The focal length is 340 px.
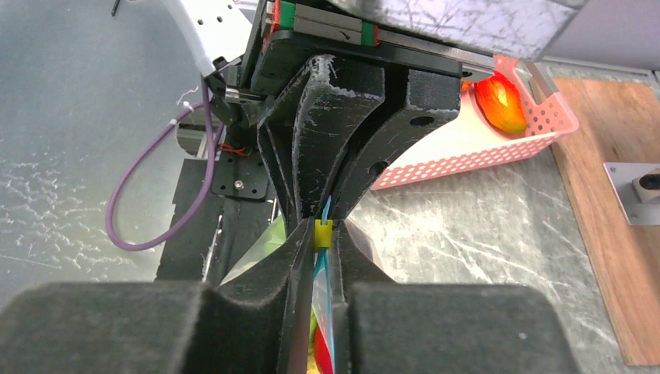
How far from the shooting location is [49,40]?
0.516 m

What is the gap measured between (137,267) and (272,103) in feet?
1.119

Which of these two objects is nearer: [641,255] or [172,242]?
[172,242]

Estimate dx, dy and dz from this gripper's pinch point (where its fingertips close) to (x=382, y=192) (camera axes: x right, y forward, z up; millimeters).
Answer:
(69, 313, 9)

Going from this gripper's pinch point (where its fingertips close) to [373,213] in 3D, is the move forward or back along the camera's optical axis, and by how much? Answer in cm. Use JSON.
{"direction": "forward", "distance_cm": 29.8}

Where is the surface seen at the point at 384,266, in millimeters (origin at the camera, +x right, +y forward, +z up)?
(60, 418, -100)

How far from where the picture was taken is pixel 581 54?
2.142ft

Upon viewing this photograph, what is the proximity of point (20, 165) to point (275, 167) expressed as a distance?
44.5 centimetres

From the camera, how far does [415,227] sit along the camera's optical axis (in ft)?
1.460

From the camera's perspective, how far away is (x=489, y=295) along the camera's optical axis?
3.3 cm

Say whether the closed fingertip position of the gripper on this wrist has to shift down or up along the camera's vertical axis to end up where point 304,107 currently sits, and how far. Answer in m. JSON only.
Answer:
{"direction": "up", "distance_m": 0.042}

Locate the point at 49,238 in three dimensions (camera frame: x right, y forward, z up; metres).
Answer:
(-0.335, 0.390, -0.061)

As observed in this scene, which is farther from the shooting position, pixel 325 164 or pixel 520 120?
pixel 520 120

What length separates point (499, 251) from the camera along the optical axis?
44.2 cm

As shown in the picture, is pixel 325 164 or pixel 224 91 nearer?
pixel 325 164

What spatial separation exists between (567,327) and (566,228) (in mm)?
134

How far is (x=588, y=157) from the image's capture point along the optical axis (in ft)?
1.672

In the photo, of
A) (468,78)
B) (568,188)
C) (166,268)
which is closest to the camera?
(468,78)

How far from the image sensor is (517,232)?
456 mm

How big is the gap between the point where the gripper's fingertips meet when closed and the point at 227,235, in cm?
29.4

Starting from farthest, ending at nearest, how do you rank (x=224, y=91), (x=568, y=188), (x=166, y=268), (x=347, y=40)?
(x=568, y=188)
(x=166, y=268)
(x=224, y=91)
(x=347, y=40)

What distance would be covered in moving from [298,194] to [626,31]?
76.9 cm

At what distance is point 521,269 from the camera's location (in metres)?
0.434

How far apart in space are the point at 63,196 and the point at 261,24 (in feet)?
1.468

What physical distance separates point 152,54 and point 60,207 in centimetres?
26.4

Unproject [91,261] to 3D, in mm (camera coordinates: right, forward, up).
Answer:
(-280, 382, -87)

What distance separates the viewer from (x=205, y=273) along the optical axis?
388 mm
